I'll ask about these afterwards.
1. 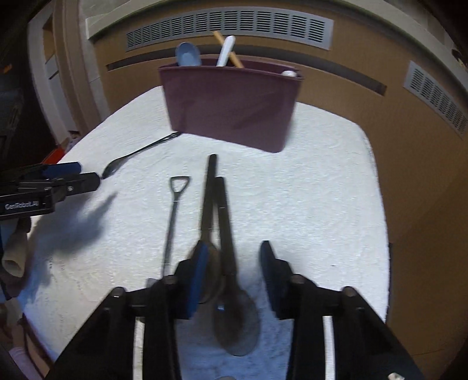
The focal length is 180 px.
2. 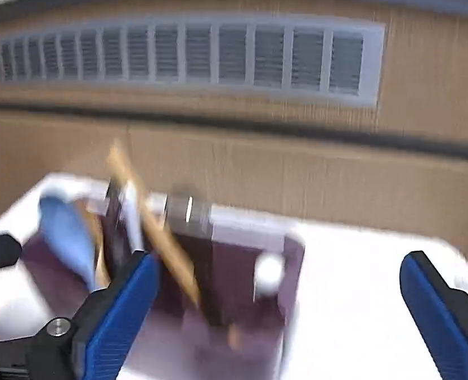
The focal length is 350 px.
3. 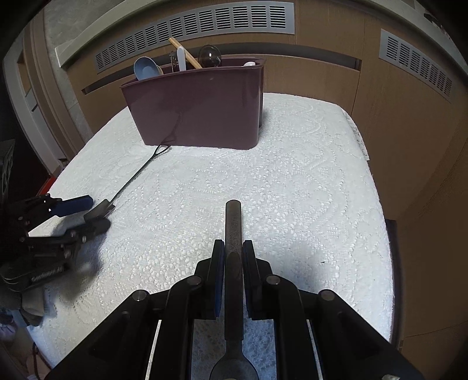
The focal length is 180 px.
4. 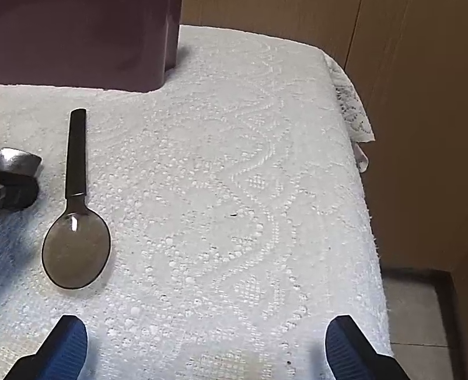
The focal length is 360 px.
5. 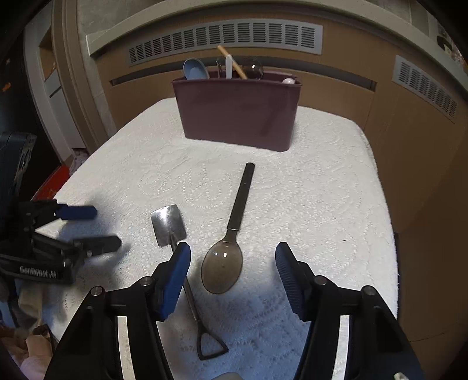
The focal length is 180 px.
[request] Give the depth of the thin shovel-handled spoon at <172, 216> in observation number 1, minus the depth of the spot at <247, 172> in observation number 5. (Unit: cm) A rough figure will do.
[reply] -6 cm
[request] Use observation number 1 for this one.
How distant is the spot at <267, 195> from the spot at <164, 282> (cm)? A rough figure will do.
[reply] 13 cm
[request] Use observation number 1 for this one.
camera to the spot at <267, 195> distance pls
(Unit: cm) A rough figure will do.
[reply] 18 cm
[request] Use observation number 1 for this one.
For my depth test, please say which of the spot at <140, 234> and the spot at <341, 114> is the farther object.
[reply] the spot at <341, 114>
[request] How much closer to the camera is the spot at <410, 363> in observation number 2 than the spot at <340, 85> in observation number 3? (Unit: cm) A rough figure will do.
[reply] 5 cm
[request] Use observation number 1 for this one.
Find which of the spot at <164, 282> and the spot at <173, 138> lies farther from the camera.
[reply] the spot at <173, 138>
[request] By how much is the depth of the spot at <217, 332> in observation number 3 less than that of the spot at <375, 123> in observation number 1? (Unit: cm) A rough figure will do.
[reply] 21 cm
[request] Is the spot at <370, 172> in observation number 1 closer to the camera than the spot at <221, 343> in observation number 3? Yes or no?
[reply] no
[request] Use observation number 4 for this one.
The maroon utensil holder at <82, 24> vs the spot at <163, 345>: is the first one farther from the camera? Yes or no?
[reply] yes
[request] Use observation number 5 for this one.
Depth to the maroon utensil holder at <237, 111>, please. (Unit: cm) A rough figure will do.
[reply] 23 cm
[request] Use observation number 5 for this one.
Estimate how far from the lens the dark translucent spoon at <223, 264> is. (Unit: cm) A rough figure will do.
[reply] 14 cm
